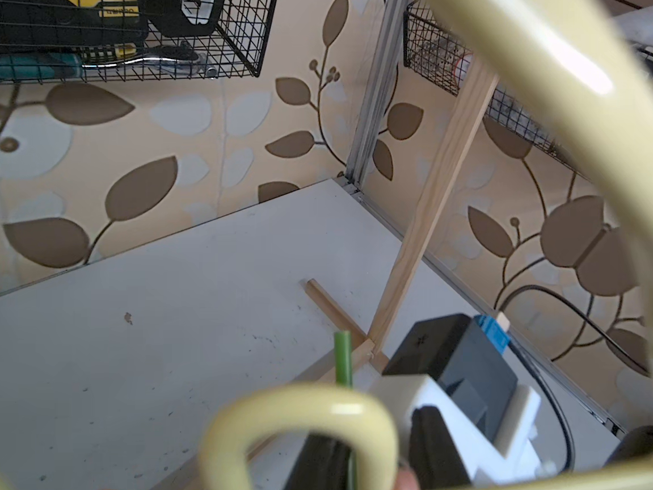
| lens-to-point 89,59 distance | 30.2 cm |
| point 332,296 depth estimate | 61.2 cm |
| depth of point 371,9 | 63.1 cm |
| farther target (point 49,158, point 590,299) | point 590,299 |
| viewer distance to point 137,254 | 60.6 cm |
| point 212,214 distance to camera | 69.6 cm |
